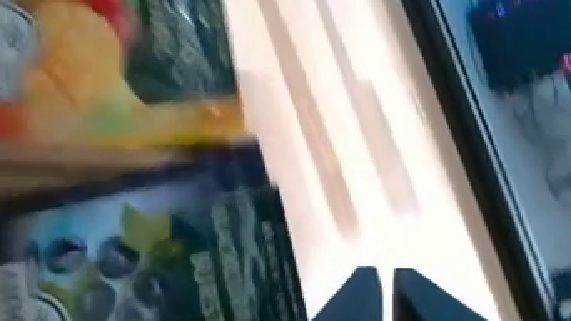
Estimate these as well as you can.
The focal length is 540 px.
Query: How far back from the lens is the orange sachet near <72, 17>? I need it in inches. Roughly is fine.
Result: The orange sachet near <72, 17> sits about 6 inches away.
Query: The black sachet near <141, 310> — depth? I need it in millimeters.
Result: The depth is 124 millimeters.
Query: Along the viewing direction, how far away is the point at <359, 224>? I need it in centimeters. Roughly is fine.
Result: Estimated at 26 centimeters.
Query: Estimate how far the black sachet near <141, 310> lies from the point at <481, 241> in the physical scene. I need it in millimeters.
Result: ~258 millimeters
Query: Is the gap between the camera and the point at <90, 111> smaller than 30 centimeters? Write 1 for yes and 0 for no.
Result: 1
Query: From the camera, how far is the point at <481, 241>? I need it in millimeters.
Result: Depth: 329 millimeters.
